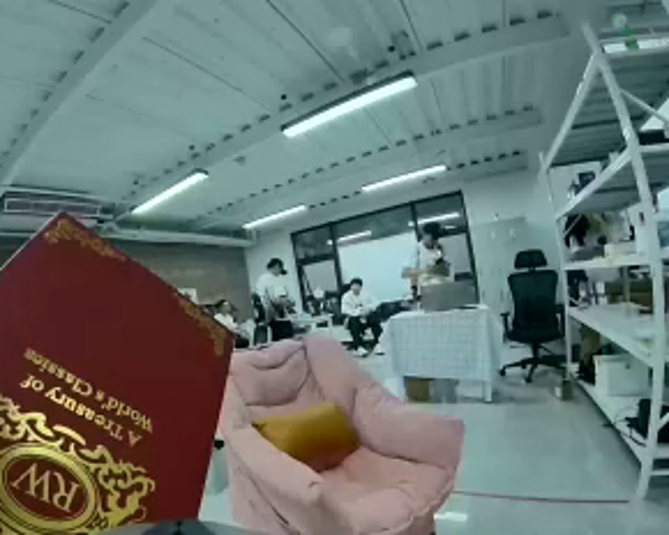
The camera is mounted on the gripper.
In this picture, how far from the camera is the spot at (480, 266)?
A) 6095 millimetres
B) 46033 millimetres
C) 11959 millimetres
D) 23463 millimetres
=> A
In this picture, how far from the camera is the spot at (319, 141)?
A) 7264 millimetres
B) 11666 millimetres
C) 4523 millimetres
=> C
In this picture, how far from the camera is the spot at (282, 349)?
A) 294 millimetres
B) 631 millimetres
C) 137 millimetres
D) 1352 millimetres
=> D
In this picture, how far from the camera is the spot at (72, 446)?
A) 176 millimetres
B) 391 millimetres
C) 118 millimetres
D) 262 millimetres
=> C
In this picture, how far from the camera is the spot at (38, 441)?
A) 51 millimetres
B) 105 millimetres
=> B
In this picture, how far from the camera is the spot at (84, 413)?
A) 62 millimetres
B) 90 millimetres
C) 132 millimetres
=> C
Depth to the spot at (192, 448), please.
A) 79 millimetres
B) 118 millimetres
C) 176 millimetres
D) 53 millimetres
=> C
Estimate the real-world distance between the spot at (38, 441) and the spot at (192, 448).
A) 157 millimetres
B) 93 millimetres
=> B
